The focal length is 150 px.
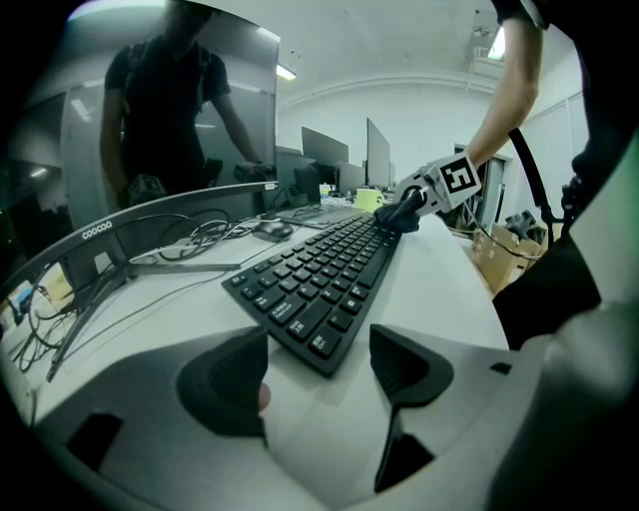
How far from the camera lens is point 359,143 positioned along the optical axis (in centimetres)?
255.7

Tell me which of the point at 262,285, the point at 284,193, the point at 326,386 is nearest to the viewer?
the point at 326,386

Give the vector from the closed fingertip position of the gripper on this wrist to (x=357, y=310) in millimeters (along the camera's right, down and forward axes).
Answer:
(22, -7, 7)

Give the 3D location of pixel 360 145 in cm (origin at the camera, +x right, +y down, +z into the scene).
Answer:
(79.9, -218.2, 256.2)

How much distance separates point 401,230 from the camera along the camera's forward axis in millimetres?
301

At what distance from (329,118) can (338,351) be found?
384.5cm

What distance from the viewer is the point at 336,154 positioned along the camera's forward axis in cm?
104.3

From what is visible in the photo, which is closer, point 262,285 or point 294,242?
point 262,285

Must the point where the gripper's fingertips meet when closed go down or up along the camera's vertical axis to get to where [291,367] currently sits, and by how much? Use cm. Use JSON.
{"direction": "down", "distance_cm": 2.5}

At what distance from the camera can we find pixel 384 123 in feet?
7.234

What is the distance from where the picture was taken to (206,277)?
18.1 cm

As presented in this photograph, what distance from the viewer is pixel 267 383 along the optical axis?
0.077 meters

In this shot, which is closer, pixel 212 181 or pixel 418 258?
pixel 212 181

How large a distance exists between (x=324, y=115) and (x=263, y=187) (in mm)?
3664

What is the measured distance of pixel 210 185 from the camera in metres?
0.189

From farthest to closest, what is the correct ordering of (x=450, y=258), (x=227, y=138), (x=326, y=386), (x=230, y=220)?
(x=230, y=220) > (x=450, y=258) > (x=227, y=138) > (x=326, y=386)

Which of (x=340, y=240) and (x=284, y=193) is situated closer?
(x=340, y=240)

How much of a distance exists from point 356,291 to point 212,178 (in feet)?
0.849

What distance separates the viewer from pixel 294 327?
0.318 feet

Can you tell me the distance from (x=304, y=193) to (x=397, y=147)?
112.82 inches

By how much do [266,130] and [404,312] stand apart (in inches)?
14.80

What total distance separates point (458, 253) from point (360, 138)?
3.276 m

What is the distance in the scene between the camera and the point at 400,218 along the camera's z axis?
0.955 ft

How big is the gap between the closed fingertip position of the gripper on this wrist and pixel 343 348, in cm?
2.4

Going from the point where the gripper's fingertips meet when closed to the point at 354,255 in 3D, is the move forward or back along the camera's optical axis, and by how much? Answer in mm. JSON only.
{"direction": "forward", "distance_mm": 85}

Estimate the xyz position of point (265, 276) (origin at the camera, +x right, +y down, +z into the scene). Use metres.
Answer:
(-0.054, 0.022, 0.141)

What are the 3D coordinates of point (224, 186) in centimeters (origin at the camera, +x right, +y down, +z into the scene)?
(-15.6, -11.1, 20.7)
